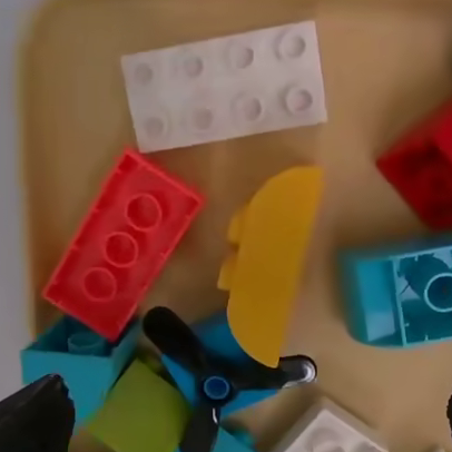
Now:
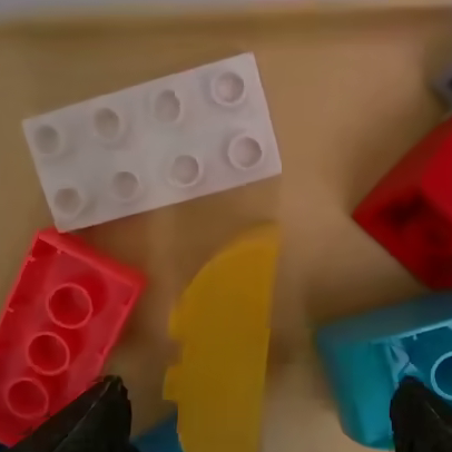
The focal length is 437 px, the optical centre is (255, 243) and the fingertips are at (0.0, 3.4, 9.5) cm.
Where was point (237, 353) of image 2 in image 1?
[280, 255]
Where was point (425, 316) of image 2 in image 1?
[426, 245]
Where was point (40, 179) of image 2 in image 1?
[130, 107]
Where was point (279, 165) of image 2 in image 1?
[325, 114]
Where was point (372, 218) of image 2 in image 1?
[391, 164]
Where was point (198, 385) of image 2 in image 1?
[247, 277]
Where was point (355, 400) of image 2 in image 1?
[363, 306]
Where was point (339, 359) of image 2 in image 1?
[353, 273]
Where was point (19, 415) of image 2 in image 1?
[91, 298]
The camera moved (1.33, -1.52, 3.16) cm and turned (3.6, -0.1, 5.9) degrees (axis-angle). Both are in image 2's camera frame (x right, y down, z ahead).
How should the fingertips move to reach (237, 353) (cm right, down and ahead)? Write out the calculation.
Match in image 1: (280, 255)
Lens distortion: small
With the camera's turn undone = (280, 255) rotated by (-3.6, 0.1, -5.9) degrees = (283, 280)
Disparity in y = 280 - 353 = -73 px
Pixels from centre = 280 - 243 = 37 px
Depth = (focal length · move down - pixels from centre · move ahead) / disparity = (437 · (-1.52) - 37 · 3.16) / (-73) = (-664.24 - 116.92) / (-73) = -781.16 / (-73) = 10.7 cm
Right of the camera = (x - centre x) · depth / focal length = (237 - 255) · 10.7 / 437 = -0.4 cm
Down from the camera = (y - centre y) · depth / focal length = (353 - 243) · 10.7 / 437 = 2.7 cm
From the fingertips = (right, down, depth) - fingertips = (-0.4, 2.7, 10.7) - (0.0, 3.4, 9.5) = (-0.4, -0.7, 1.2) cm
Would the fingertips close on that exact spot? maybe
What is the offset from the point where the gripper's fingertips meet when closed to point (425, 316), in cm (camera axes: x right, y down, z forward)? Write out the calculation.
Match in image 1: (426, 245)
Lens distortion: small
With the camera's turn undone = (426, 245) rotated by (-3.6, 0.1, -5.9) degrees = (428, 255)
Disparity in y = 255 - 316 = -61 px
Pixels from centre = 255 - 243 = 12 px
Depth = (focal length · move down - pixels from centre · move ahead) / disparity = (437 · (-1.52) - 12 · 3.16) / (-61) = (-664.24 - 37.92) / (-61) = -702.16 / (-61) = 11.5 cm
Right of the camera = (x - centre x) · depth / focal length = (425 - 255) · 11.5 / 437 = 4.5 cm
Down from the camera = (y - centre y) · depth / focal length = (316 - 243) · 11.5 / 437 = 1.9 cm
From the fingertips = (right, down, depth) - fingertips = (4.5, 1.9, 11.5) - (0.0, 3.4, 9.5) = (4.5, -1.5, 2.0) cm
Would the fingertips close on that exact spot? no
